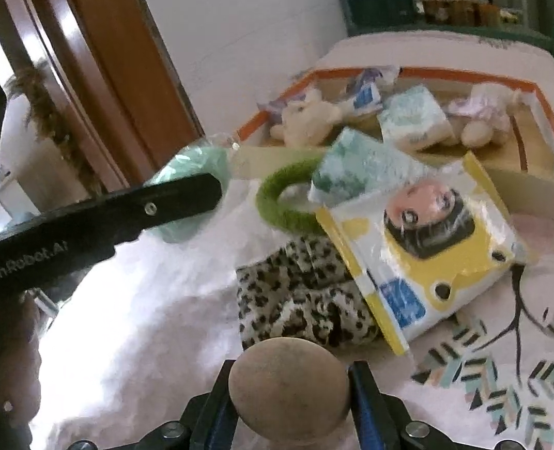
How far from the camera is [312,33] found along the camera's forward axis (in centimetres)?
73.7

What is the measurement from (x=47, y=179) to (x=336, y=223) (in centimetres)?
56.3

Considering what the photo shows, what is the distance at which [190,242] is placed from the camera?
9.68 inches

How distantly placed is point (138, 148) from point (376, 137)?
0.258 m

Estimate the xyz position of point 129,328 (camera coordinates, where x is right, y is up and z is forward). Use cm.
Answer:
(-10.3, -6.7, 19.6)

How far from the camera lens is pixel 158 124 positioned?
0.349m

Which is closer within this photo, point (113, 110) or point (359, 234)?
point (359, 234)

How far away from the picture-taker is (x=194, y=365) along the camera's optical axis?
158 mm

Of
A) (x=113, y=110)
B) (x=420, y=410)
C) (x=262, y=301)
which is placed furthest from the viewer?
(x=113, y=110)

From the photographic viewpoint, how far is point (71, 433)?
0.141 m

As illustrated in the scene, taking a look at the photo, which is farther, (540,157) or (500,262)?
(540,157)

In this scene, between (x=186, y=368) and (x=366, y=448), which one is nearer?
(x=366, y=448)

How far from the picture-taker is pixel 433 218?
0.494ft

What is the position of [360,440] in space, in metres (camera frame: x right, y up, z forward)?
(0.025, -0.065, 0.079)

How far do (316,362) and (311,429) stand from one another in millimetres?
22

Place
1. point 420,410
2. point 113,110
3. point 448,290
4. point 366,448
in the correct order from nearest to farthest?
1. point 366,448
2. point 420,410
3. point 448,290
4. point 113,110

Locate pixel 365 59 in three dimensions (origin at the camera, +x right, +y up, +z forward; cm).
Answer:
(16.4, 33.6, 55.5)

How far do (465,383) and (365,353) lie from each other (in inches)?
2.00

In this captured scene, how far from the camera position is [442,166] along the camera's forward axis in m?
0.184

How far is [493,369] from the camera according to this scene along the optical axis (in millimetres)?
110

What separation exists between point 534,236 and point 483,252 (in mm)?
60

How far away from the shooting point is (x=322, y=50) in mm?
794

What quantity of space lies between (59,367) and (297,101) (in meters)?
0.325
